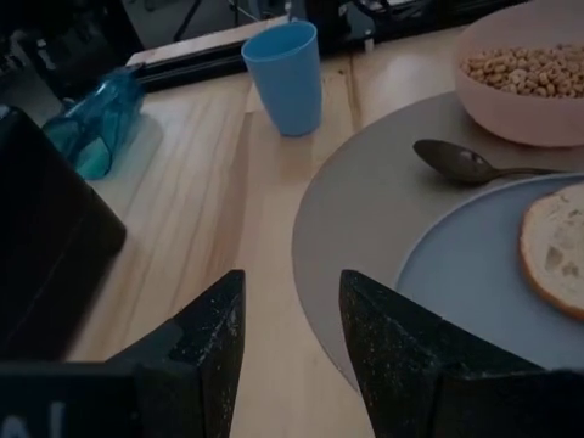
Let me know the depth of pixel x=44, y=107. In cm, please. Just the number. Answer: 272.1
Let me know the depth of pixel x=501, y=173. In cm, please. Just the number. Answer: 34.1
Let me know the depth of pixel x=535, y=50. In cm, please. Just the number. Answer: 40.4
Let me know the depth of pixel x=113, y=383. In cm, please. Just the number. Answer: 3.3
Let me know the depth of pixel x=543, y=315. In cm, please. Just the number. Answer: 25.5
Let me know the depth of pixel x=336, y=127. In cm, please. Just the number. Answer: 44.8
